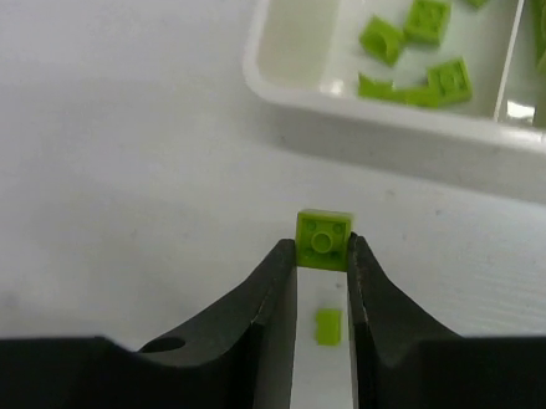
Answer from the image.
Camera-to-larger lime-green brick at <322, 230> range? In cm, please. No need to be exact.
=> About 14 centimetres from the camera.
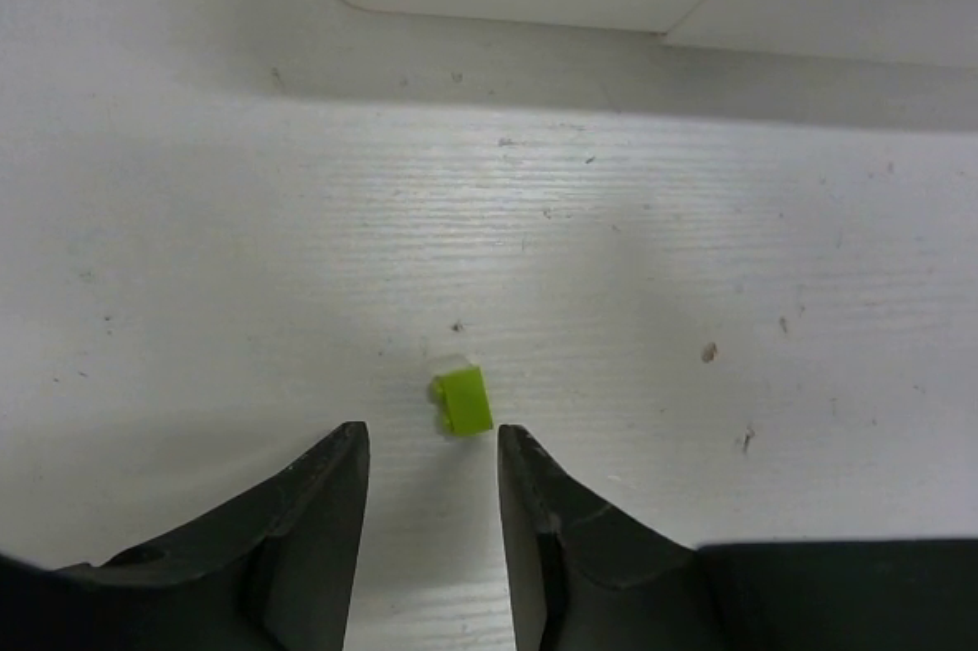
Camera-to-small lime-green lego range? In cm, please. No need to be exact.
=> About 16 centimetres from the camera.
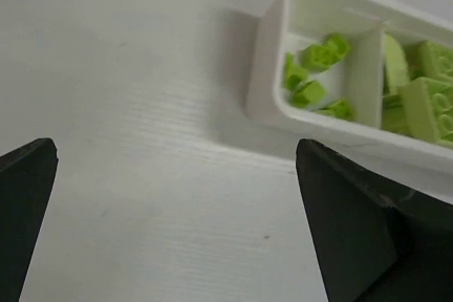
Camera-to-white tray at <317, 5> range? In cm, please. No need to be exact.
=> About 29 centimetres from the camera.
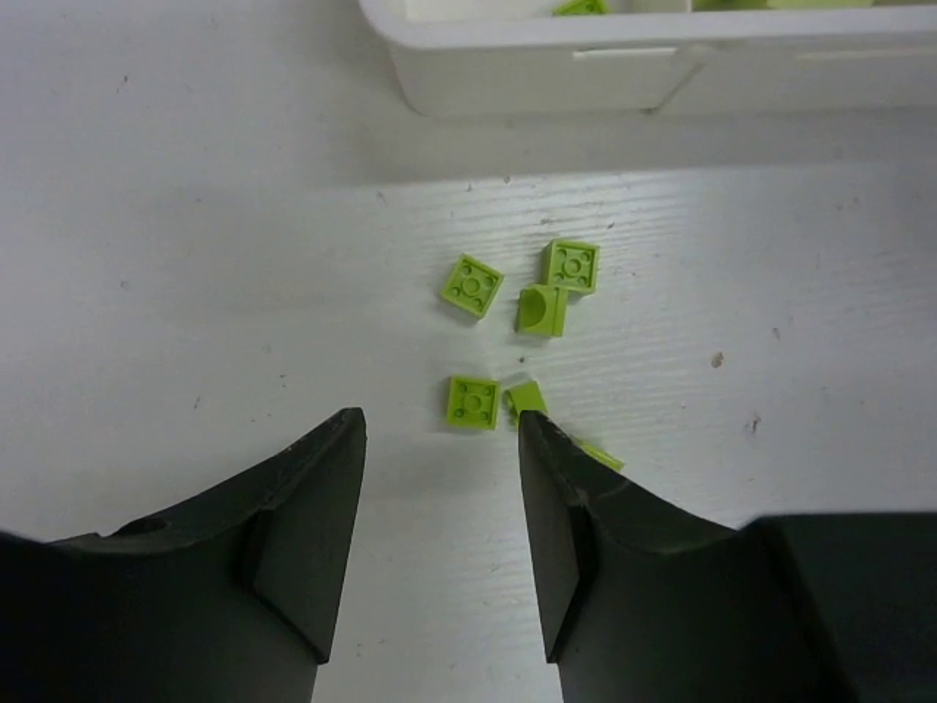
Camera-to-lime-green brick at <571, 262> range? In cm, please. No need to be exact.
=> About 19 centimetres from the camera.
